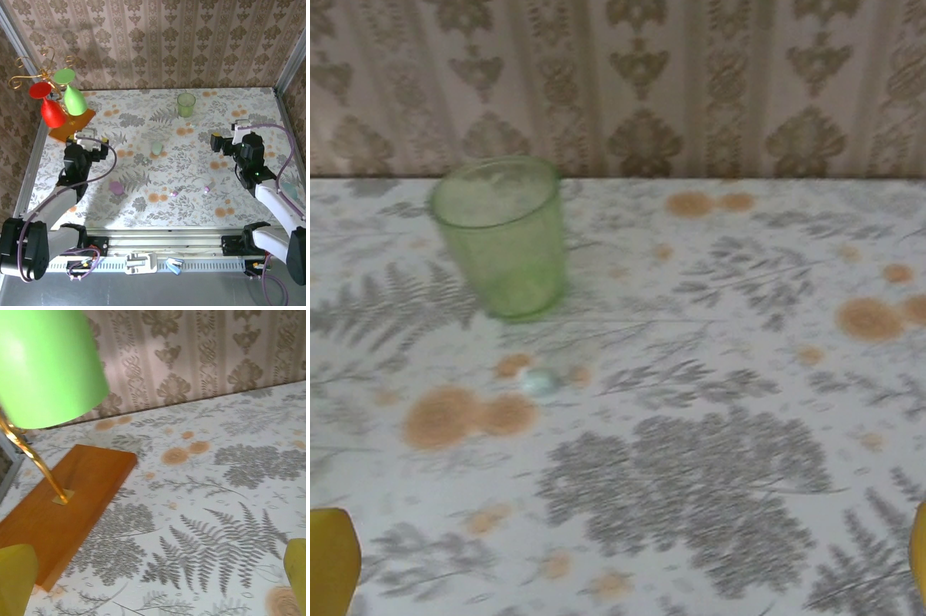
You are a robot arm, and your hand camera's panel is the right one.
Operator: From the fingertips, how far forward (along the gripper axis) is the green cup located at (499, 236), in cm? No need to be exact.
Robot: 25
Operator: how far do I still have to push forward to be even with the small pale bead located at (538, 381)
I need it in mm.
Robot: 225
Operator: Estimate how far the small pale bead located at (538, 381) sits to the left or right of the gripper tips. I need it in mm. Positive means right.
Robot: -54
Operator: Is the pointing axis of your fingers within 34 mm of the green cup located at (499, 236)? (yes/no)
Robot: no
